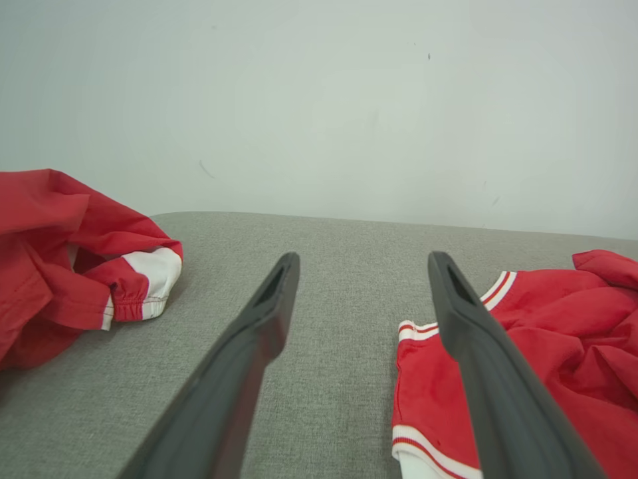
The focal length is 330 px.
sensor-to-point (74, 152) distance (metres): 0.610
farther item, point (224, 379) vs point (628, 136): point (628, 136)
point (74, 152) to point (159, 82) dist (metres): 0.211
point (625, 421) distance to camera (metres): 0.167
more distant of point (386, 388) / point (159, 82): point (159, 82)
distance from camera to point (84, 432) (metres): 0.196
